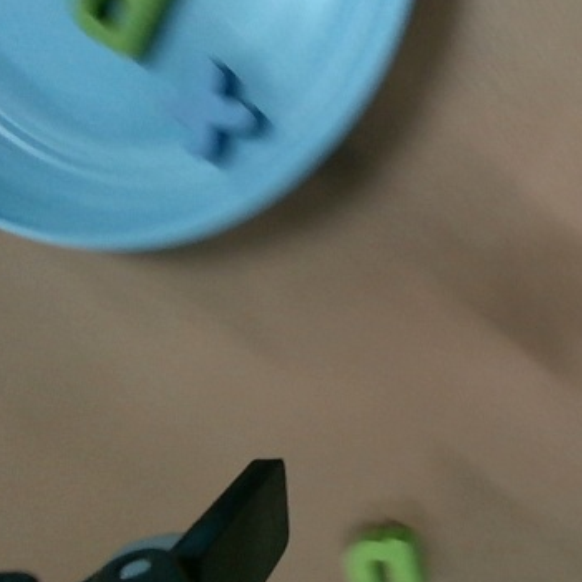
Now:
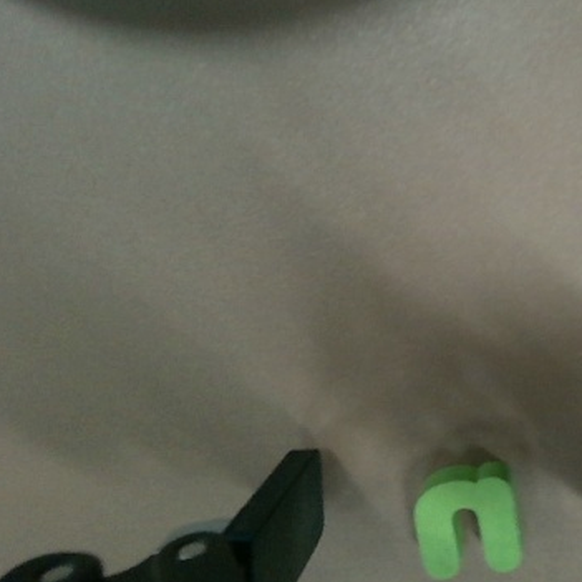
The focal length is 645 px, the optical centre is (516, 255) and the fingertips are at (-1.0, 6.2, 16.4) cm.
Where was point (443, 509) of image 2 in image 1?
[360, 560]
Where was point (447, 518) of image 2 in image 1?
[363, 566]
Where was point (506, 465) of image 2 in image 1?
[410, 529]
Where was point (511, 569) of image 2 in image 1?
out of view
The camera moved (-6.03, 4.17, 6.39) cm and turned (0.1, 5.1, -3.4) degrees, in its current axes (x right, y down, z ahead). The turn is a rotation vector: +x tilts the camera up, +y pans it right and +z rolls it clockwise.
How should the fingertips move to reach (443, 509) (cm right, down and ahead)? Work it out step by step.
Match in image 1: (360, 560)
Lens distortion: small
Corrected for the turn = (360, 560) rotated by (-0.1, -5.1, 3.4) degrees = (279, 558)
Disparity in x = 279 - 443 = -164 px
Pixels from centre = 279 - 516 = -237 px
Depth = (focal length · move right - pixels from centre · move ahead) / disparity = (645 · (-6.03) - (-237) · 6.39) / (-164) = (-3889.35 - (-1514.43)) / (-164) = -2374.92 / (-164) = 14.5 cm
Right of the camera = (x - centre x) · depth / focal length = (443 - 516) · 14.5 / 645 = -1.6 cm
Down from the camera = (y - centre y) · depth / focal length = (509 - 255) · 14.5 / 645 = 5.7 cm
Offset = (right, down, depth) - fingertips = (-1.6, 5.7, 14.5) - (-1.0, 6.2, 16.4) = (-0.6, -0.5, -1.9) cm
Between the fingers? yes
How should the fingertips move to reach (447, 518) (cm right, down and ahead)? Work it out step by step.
Match in image 1: (363, 566)
Lens distortion: small
Corrected for the turn = (363, 566) rotated by (-0.1, -5.1, 3.4) degrees = (282, 564)
Disparity in x = 282 - 447 = -165 px
Pixels from centre = 282 - 516 = -234 px
Depth = (focal length · move right - pixels from centre · move ahead) / disparity = (645 · (-6.03) - (-234) · 6.39) / (-165) = (-3889.35 - (-1495.26)) / (-165) = -2394.09 / (-165) = 14.5 cm
Right of the camera = (x - centre x) · depth / focal length = (447 - 516) · 14.5 / 645 = -1.6 cm
Down from the camera = (y - centre y) · depth / focal length = (518 - 255) · 14.5 / 645 = 5.9 cm
Offset = (right, down, depth) - fingertips = (-1.6, 5.9, 14.5) - (-1.0, 6.2, 16.4) = (-0.6, -0.3, -1.9) cm
Between the fingers? yes
